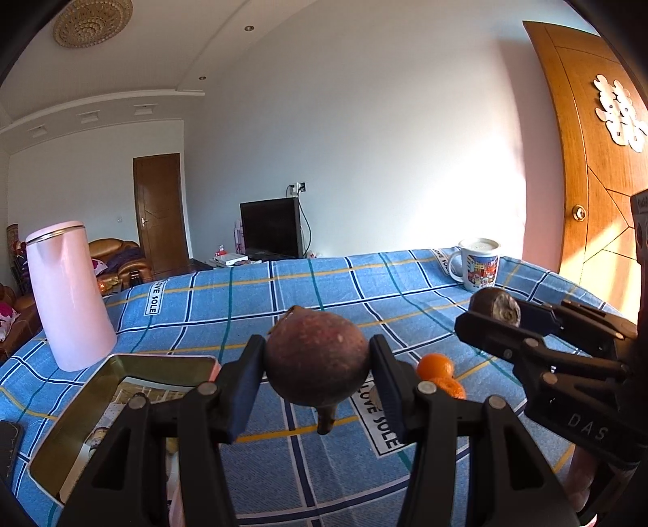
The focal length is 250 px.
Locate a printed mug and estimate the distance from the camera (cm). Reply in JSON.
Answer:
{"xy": [478, 264], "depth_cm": 41.4}

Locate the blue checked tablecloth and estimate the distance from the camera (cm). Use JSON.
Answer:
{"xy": [405, 292], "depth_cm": 45.9}

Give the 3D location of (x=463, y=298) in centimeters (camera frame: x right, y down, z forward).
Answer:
(28.3, 4.0, 41.7)

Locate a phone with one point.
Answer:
(8, 442)

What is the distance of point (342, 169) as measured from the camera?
148.7 centimetres

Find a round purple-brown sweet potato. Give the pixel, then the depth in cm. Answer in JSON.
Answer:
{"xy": [316, 357], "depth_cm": 9.4}

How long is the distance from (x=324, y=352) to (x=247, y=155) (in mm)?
2537

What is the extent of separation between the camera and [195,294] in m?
0.42

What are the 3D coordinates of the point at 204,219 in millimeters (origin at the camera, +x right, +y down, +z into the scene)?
(-1671, -861, 3348)

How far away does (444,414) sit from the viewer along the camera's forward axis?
0.197 feet

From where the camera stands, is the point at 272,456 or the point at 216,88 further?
the point at 216,88

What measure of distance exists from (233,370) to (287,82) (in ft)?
7.27

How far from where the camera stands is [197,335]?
1.127 feet

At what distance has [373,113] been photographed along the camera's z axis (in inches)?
47.51

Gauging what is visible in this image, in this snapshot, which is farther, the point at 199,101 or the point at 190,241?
the point at 190,241

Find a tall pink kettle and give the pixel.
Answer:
(67,295)

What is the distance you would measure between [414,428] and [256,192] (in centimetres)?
240.5

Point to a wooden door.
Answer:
[599, 161]

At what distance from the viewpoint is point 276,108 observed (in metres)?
1.73

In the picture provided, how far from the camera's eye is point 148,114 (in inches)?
105.58

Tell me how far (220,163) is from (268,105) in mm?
1145

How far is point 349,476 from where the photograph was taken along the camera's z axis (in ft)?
0.45

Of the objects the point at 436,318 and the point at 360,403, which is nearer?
the point at 360,403
